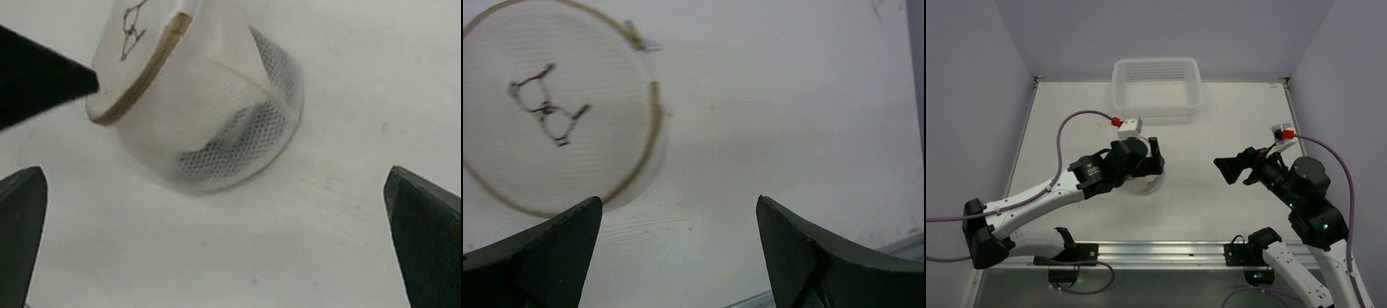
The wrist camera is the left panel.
[INFO] width of the laundry bag @ (202,88): 19.9cm
